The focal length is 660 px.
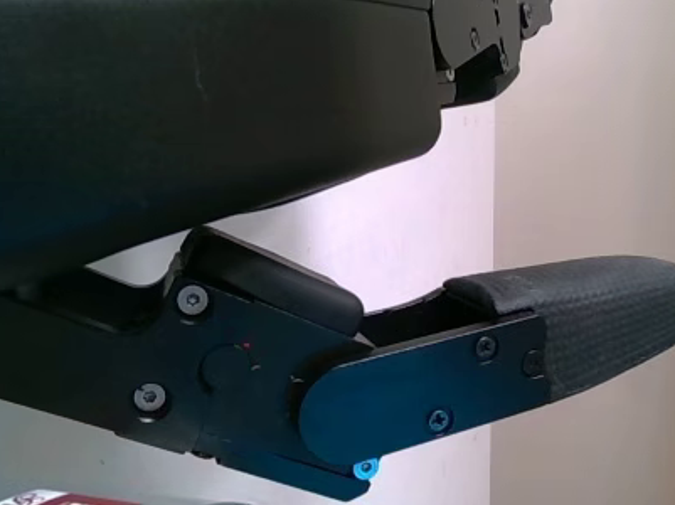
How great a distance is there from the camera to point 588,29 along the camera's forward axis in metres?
0.483

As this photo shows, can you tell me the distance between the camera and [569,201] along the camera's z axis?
0.514 metres

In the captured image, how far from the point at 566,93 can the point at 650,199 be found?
0.103 meters

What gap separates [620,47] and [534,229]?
14.9cm

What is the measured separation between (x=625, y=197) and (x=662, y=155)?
0.132ft

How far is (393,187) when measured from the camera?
331mm

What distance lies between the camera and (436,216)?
39.0 centimetres

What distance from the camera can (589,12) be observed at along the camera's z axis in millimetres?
480

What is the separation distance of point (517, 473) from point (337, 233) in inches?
16.00

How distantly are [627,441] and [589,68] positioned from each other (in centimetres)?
31.1

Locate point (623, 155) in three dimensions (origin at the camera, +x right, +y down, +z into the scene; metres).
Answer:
(0.218, -0.074, 0.493)

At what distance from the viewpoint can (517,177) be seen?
1.718 ft

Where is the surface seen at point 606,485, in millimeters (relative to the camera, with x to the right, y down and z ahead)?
(238, 206, 559)

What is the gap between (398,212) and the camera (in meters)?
0.338

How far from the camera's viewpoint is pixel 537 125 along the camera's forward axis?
51.0 cm

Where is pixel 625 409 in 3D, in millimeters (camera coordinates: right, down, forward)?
(244, 133, 538)

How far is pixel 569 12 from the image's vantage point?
0.484 m
